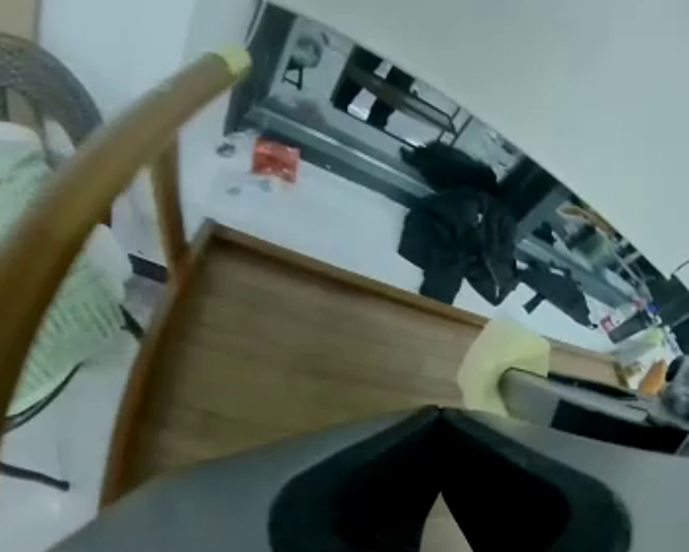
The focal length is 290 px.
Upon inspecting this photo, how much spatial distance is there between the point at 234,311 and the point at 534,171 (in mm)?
961

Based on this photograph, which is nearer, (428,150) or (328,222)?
(328,222)

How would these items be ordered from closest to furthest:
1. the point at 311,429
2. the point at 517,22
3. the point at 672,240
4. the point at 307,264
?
the point at 311,429 < the point at 307,264 < the point at 517,22 < the point at 672,240

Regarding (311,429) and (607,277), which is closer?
(311,429)

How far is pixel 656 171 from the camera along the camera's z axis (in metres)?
0.514

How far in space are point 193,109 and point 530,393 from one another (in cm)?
25.8

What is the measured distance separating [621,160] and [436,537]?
911 mm

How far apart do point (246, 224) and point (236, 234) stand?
1.358 ft

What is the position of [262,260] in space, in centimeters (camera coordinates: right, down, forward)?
(-7.1, -1.3, 26.4)

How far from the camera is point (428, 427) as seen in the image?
0.304ft

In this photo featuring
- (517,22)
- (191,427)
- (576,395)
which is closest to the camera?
(576,395)

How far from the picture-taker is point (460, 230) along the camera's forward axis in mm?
730

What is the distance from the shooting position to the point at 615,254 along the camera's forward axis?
1.236 meters

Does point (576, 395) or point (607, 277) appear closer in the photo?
point (576, 395)

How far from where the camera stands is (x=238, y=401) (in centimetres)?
20.4

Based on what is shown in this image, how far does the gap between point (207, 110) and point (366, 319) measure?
595mm

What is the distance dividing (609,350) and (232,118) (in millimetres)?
1609

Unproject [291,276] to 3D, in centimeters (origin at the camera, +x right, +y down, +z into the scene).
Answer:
(-4.6, 0.0, 26.7)

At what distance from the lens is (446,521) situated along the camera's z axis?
0.193 m

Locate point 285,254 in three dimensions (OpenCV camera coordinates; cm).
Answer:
(-5.1, -1.8, 26.2)

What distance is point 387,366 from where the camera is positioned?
255 mm

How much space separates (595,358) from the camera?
35.4 cm

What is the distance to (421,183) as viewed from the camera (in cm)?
90.9
